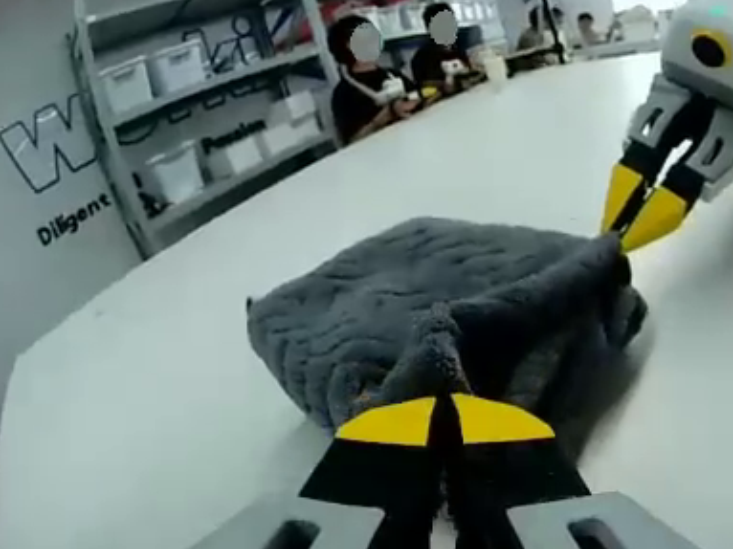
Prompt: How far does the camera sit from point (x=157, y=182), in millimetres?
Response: 2017 millimetres.

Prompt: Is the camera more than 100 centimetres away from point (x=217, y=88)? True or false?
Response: True.

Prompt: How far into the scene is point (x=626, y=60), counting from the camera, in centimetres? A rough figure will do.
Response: 129 centimetres.

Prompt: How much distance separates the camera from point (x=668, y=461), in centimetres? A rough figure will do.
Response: 14 centimetres.

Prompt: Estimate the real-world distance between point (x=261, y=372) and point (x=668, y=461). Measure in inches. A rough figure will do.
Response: 12 inches.

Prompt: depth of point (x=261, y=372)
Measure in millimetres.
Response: 341 millimetres.

